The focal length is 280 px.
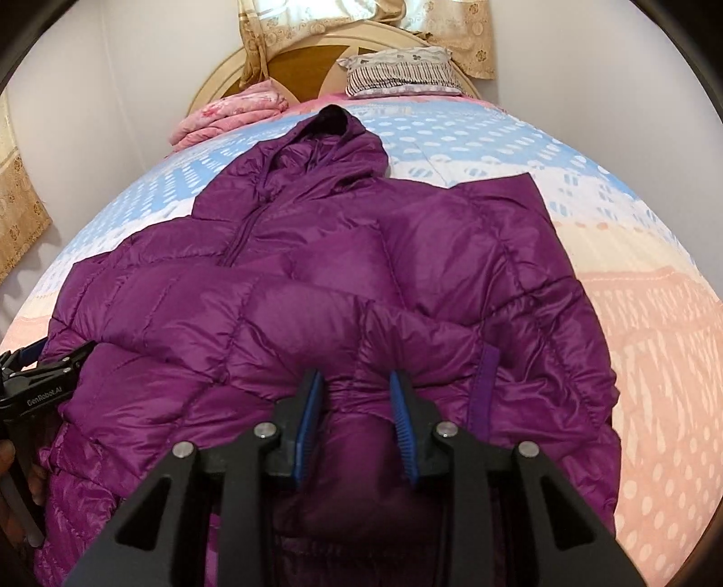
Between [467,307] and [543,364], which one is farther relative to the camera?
[467,307]

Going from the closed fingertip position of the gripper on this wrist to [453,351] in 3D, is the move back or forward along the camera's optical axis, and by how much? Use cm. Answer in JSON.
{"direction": "back", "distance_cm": 2.3}

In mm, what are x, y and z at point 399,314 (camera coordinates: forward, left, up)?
(117, -19, -3)

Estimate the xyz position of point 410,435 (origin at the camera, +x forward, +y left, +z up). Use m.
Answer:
(0.074, -0.016, -0.037)

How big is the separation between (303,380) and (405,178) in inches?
10.70

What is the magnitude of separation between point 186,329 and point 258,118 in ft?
4.021

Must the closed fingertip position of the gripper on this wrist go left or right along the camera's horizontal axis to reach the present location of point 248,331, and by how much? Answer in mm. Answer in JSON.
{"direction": "left", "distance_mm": 51}

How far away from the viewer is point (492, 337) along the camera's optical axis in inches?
4.35

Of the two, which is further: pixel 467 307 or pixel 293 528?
pixel 467 307

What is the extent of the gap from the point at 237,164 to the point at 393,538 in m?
0.419

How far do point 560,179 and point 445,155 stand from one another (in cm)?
17.1

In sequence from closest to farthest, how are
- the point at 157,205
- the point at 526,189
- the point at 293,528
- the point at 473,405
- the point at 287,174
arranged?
the point at 293,528 → the point at 473,405 → the point at 526,189 → the point at 287,174 → the point at 157,205

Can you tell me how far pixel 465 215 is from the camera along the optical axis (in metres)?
0.139

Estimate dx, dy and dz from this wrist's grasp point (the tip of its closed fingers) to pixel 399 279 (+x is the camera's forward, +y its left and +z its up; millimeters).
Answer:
(10, -22, 50)

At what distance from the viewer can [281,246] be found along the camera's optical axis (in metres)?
0.192

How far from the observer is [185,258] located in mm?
199

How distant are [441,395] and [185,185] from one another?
584 millimetres

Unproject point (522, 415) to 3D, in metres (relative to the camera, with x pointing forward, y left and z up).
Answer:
(0.086, -0.064, -0.041)

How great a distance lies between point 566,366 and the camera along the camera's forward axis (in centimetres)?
8.9

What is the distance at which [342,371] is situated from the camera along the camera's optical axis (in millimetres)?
111

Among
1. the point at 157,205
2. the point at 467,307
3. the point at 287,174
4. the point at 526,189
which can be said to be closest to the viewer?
the point at 467,307

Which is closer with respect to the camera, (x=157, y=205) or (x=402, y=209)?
(x=402, y=209)

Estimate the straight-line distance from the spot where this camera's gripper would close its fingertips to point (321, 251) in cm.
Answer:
7.9

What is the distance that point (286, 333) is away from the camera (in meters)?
0.121

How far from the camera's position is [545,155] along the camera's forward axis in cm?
33.3

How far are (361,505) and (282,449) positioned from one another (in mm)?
36

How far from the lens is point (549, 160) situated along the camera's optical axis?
317 mm
